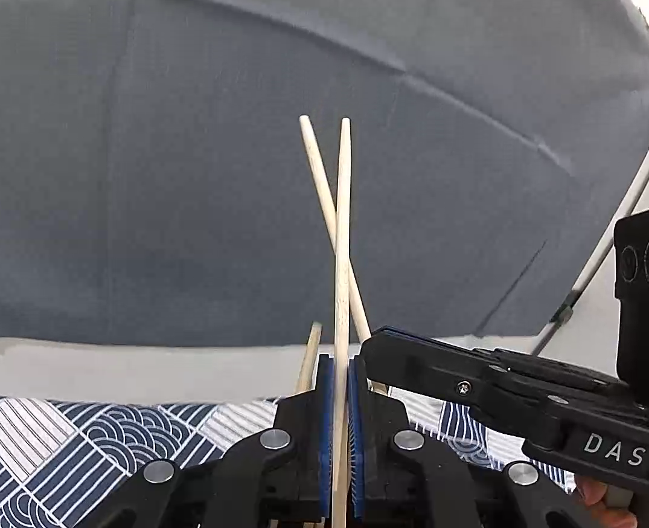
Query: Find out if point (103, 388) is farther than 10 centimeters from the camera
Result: yes
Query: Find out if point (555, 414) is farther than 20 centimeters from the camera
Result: no
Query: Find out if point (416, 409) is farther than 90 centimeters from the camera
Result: no
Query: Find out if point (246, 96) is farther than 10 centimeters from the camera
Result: yes
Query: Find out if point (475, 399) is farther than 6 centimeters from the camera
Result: yes
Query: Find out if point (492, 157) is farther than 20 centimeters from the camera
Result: yes
